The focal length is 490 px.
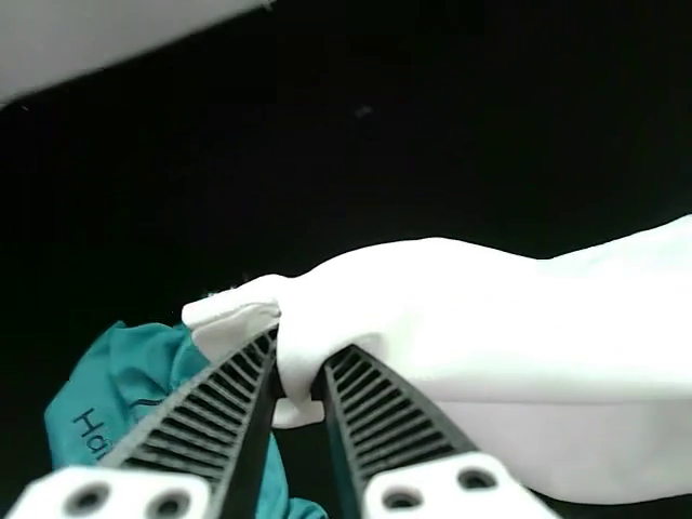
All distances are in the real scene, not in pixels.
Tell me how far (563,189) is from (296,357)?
0.280 metres

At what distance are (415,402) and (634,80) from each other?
33.6 cm

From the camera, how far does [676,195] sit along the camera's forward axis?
0.307m

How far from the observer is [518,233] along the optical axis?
337 millimetres

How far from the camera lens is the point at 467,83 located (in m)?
0.378

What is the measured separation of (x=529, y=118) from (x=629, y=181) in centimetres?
8.1

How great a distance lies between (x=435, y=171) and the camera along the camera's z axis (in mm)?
369

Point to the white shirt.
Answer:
(464, 325)

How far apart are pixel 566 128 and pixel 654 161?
0.060m

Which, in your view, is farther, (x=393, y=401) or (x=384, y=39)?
(x=384, y=39)

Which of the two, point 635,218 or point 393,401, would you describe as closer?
point 393,401

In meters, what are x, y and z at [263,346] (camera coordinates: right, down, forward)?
(-0.021, 0.021, 0.121)

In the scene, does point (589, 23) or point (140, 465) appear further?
point (589, 23)

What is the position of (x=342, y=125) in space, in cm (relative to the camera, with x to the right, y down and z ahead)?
(-0.4, -11.2, 40.9)

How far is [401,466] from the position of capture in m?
0.082

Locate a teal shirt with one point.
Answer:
(119,395)

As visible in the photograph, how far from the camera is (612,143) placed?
0.328m

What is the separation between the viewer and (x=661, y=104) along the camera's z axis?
0.323 m

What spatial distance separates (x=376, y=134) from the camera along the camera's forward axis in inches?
15.53
